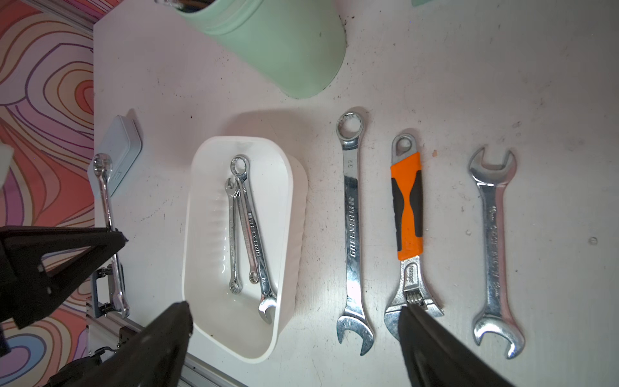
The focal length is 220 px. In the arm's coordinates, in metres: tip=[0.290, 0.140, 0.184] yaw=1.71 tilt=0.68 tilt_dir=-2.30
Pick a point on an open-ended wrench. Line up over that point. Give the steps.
Open-ended wrench: at (353, 321)
Going straight down, the gripper lands at: (372, 245)
Offset right in the picture ≈ -0.021 m
Offset up in the picture ≈ -0.084 m
Picture right, in the arm's axes = (cos(yaw), sin(yaw)) = (cos(1.71), sin(1.71)) = (-0.139, 0.990)
Picture up, in the arm's axes = (-sin(yaw), cos(yaw)) = (-0.990, -0.139)
Move = offset right × picture right + offset up × picture up = -0.021 × (-0.139, 0.990) + (-0.084) × (-0.990, -0.139) = (0.086, -0.009) m
New position = tip + move = (0.290, 0.140) + (0.086, -0.009) = (0.376, 0.131) m
Length of the move = √(0.086² + (-0.009)²) = 0.086 m
Lined up already (within 0.02 m)? 0.086 ≥ 0.02, so no
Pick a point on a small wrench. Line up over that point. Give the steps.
Small wrench: at (235, 285)
Going straight down, the gripper lands at: (372, 245)
Offset right in the picture ≈ -0.209 m
Offset up in the picture ≈ -0.079 m
Picture right, in the arm's axes = (cos(yaw), sin(yaw)) = (cos(1.71), sin(1.71)) = (-0.139, 0.990)
Picture up, in the arm's axes = (-sin(yaw), cos(yaw)) = (-0.990, -0.139)
Move = offset right × picture right + offset up × picture up = -0.209 × (-0.139, 0.990) + (-0.079) × (-0.990, -0.139) = (0.107, -0.196) m
New position = tip + move = (0.290, 0.140) + (0.107, -0.196) = (0.397, -0.056) m
Length of the move = √(0.107² + (-0.196)²) = 0.223 m
Lined up already (within 0.02 m)? 0.223 ≥ 0.02, so no
